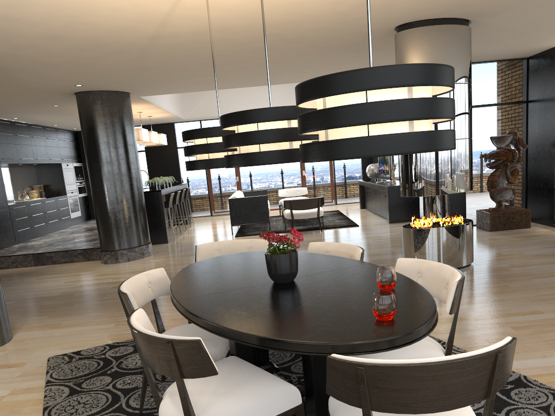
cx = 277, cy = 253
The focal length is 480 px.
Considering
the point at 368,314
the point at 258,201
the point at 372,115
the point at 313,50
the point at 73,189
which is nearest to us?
the point at 372,115

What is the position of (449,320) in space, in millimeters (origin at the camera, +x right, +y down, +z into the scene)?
(1437, 556, 3994)

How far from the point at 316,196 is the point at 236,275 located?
1132 cm

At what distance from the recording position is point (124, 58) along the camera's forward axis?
18.1 ft

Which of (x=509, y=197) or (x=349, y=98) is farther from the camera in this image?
(x=509, y=197)

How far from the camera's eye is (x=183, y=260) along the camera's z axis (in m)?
7.66

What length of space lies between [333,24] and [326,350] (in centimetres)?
415

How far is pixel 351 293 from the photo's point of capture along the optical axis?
2328 mm

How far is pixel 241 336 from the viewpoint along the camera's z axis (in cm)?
193

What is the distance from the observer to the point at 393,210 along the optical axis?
951 centimetres

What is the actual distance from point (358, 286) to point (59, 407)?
2071 mm

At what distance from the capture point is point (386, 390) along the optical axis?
149cm

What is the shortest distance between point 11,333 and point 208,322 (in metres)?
3.31

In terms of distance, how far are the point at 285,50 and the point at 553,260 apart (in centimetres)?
405

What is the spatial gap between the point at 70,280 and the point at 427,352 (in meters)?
5.83

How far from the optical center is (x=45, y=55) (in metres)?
5.07

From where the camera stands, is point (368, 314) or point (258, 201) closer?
point (368, 314)

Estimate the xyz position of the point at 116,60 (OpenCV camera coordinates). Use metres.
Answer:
(-1.87, -2.25, 5.57)

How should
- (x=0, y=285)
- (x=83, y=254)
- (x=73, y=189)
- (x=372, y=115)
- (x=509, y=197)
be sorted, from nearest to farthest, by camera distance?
(x=372, y=115)
(x=0, y=285)
(x=509, y=197)
(x=83, y=254)
(x=73, y=189)

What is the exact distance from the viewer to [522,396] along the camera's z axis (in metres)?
2.69

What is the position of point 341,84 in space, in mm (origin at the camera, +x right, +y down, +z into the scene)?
(192, -511, 1440)

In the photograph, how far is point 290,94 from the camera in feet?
42.4
